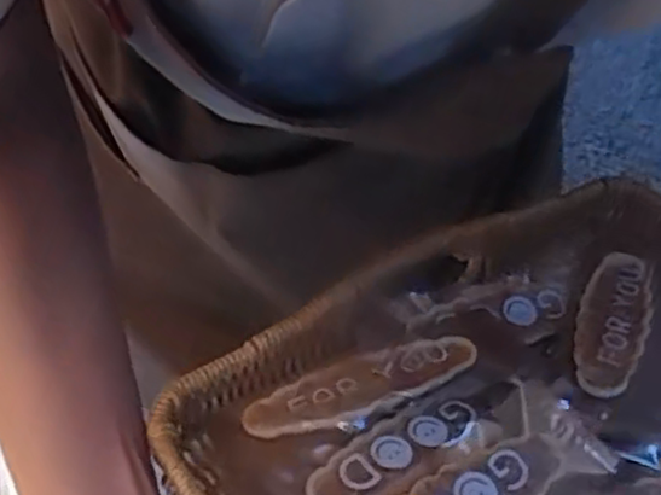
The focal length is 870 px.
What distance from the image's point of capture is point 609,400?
37.1 cm

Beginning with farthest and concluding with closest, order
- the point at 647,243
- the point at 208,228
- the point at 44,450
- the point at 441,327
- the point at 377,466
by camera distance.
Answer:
the point at 208,228, the point at 647,243, the point at 441,327, the point at 377,466, the point at 44,450

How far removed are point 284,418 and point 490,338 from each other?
10.8 centimetres

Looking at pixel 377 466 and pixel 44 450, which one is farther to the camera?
pixel 377 466

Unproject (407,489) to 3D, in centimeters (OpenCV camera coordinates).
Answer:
(3.0, 9.4, 33.7)

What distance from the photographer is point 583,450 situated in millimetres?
358

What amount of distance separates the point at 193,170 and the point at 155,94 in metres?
0.045

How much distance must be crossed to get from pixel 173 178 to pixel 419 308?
150 mm

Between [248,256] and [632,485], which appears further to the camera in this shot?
[248,256]

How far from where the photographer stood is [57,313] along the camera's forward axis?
34.3 cm

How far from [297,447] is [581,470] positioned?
0.118 m

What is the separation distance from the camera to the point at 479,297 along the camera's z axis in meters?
0.434

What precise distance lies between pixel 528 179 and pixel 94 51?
0.910 ft

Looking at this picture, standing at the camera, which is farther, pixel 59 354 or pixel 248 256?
pixel 248 256

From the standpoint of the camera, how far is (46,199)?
35.6 cm

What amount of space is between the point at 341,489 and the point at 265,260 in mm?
213

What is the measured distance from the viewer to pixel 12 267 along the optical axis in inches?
13.58

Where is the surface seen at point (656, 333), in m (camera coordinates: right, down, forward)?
(0.154, 0.041, 0.406)

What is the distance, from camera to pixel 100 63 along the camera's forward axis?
468 millimetres

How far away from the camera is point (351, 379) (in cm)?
38.3

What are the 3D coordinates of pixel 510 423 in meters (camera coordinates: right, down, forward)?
(0.075, 0.074, 0.363)

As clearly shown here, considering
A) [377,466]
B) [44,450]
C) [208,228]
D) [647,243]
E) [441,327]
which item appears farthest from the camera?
[208,228]

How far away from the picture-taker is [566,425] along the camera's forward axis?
36.5 centimetres
